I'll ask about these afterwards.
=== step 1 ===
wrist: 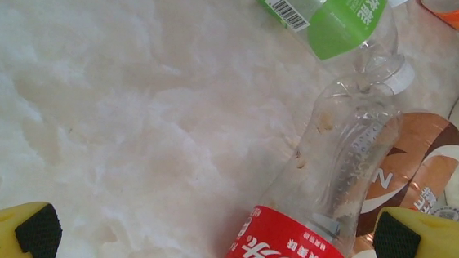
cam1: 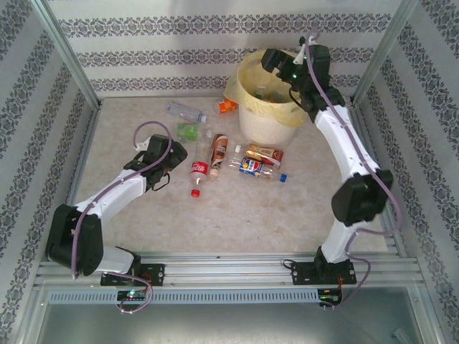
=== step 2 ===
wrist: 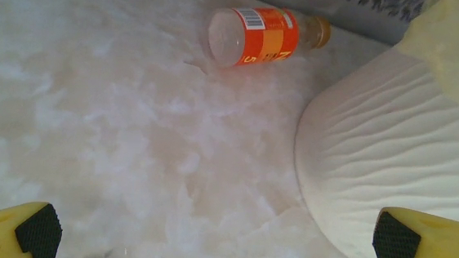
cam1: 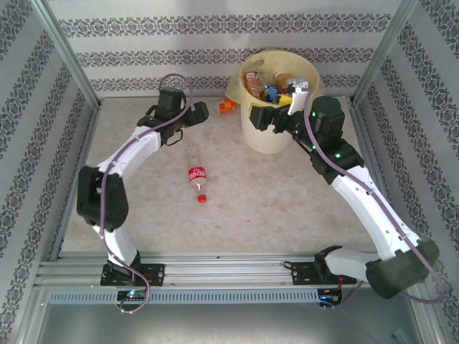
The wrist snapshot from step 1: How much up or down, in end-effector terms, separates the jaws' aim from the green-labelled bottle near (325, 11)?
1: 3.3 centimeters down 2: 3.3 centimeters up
2
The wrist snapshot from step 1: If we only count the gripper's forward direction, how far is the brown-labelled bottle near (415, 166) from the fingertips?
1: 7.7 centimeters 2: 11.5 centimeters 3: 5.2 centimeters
2
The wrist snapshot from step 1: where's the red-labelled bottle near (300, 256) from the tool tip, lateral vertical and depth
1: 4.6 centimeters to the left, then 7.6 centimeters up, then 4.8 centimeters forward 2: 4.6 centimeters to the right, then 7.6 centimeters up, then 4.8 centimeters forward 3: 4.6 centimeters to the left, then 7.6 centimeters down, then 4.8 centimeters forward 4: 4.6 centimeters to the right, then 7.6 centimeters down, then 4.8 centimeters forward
4
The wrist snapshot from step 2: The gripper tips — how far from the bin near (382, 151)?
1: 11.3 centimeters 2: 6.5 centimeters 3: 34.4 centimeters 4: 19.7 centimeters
4
